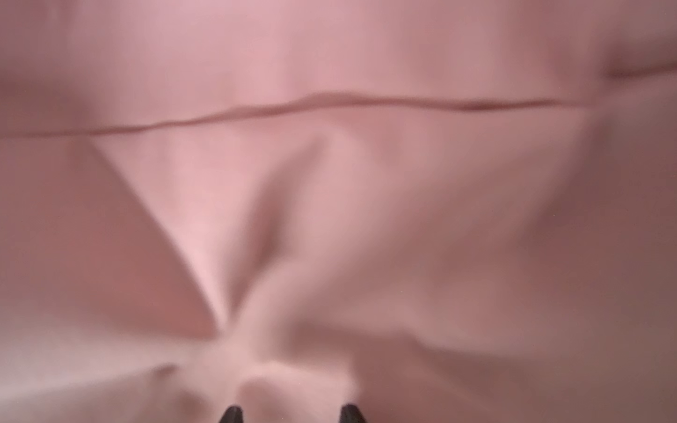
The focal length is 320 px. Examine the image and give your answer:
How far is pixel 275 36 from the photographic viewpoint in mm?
92

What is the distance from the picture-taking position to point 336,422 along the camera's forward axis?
10.0 cm

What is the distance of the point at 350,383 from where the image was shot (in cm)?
10.1

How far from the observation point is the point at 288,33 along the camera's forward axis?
92 mm

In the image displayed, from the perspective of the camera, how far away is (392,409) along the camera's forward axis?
0.314ft

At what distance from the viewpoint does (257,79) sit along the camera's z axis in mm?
95
